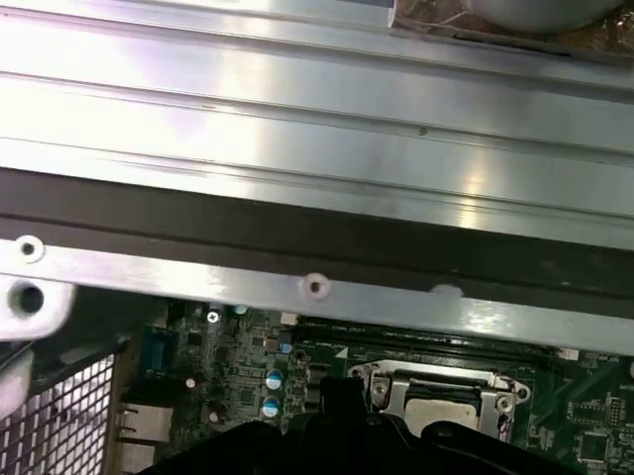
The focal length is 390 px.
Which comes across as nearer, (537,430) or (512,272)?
(512,272)

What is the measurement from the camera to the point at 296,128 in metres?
0.24

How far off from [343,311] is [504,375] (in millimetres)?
190

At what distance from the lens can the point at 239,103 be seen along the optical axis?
241mm

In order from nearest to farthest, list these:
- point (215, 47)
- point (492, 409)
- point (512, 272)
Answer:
point (512, 272), point (492, 409), point (215, 47)

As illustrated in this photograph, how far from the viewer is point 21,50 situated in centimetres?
23.6

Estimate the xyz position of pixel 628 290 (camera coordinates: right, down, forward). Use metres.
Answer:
(0.055, 0.009, 0.068)

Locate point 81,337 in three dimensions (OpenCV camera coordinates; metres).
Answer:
(-0.065, 0.027, 0.109)

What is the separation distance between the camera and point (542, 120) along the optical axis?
244 mm

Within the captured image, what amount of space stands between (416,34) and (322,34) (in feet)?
0.19

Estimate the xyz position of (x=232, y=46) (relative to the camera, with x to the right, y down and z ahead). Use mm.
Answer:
(-51, -121, 240)

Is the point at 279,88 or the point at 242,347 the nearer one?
the point at 242,347

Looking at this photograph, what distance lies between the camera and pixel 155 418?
18.6 centimetres

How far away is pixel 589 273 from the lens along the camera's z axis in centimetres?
6.8

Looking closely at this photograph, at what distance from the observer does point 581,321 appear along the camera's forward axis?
0.07 meters

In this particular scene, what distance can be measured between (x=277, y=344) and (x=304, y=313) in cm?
15.0

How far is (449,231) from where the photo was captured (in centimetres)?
6.8

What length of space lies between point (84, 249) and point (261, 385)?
0.549 feet

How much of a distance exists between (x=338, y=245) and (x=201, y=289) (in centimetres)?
2.5

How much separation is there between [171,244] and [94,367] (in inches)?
4.99

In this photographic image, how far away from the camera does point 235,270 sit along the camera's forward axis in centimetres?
6.8

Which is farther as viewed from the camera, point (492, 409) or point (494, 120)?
point (494, 120)

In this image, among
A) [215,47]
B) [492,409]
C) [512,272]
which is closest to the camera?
[512,272]
